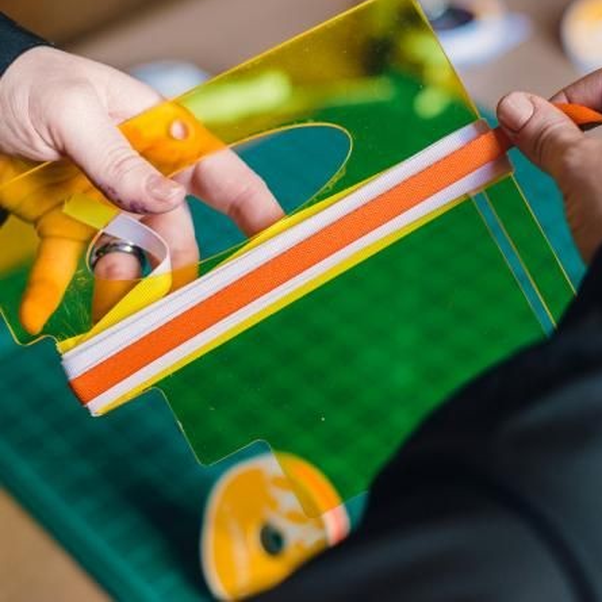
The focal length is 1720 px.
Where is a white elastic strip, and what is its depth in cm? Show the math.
Pixel: (257, 255)
Edge pixels: (66, 368), (484, 125)
Size in pixels = sqrt((484 - 66)^2 + (368 - 125)^2) = 484 px
Actual size ≈ 20.8 cm
Depth = focal length * actual size / size in pixels = 1720 * 20.8 / 484 = 73.9 cm
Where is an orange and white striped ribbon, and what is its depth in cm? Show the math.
Pixel: (282, 267)
Edge pixels: (75, 388), (505, 141)
Size in pixels = sqrt((505 - 75)^2 + (388 - 141)^2) = 496 px
Actual size ≈ 21.7 cm
Depth = focal length * actual size / size in pixels = 1720 * 21.7 / 496 = 75.2 cm
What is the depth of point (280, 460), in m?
0.824
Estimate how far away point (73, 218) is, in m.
0.775
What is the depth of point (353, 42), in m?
0.777
